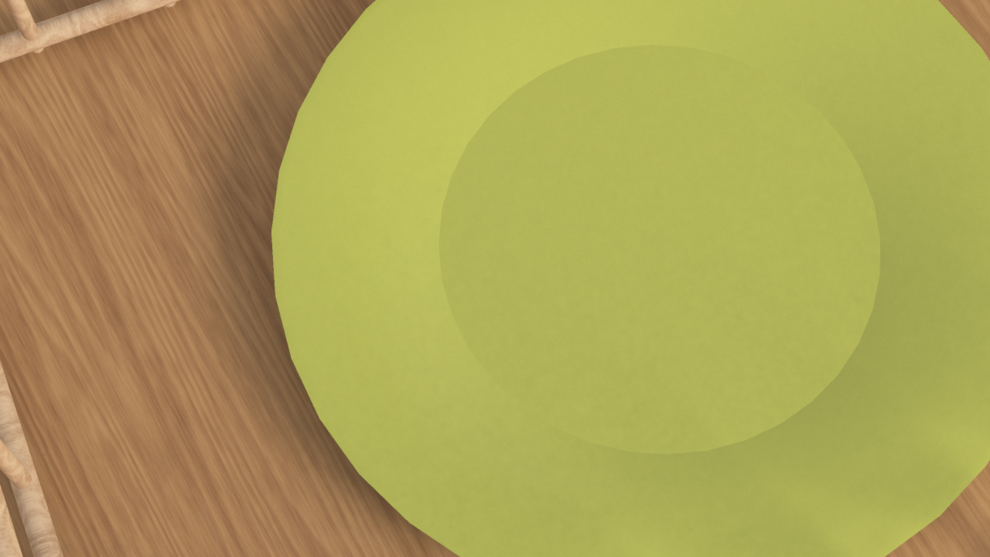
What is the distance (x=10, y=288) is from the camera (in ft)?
2.07

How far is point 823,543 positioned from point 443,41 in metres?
0.20

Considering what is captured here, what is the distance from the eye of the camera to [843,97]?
2.113 feet

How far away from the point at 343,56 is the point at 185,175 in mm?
63

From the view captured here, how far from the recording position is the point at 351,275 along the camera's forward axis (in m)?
0.62

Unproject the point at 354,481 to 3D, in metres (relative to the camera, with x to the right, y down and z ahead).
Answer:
(-0.042, 0.061, 0.607)

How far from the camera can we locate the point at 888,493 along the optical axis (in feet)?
1.94

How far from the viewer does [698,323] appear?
24.41 inches

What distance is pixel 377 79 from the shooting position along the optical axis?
0.64 meters

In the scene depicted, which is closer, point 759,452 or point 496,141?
point 759,452

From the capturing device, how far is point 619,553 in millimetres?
585

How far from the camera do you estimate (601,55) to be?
25.73 inches

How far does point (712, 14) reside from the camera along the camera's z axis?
65.4 centimetres

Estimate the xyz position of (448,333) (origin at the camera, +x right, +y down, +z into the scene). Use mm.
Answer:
(-14, 17, 618)

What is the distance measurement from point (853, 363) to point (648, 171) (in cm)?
8.8

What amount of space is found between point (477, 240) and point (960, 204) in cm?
15.0

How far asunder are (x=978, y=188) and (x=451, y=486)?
189 millimetres

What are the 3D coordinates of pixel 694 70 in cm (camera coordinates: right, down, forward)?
(6.4, -6.7, 65.1)

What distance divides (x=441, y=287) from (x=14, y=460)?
13.9 cm
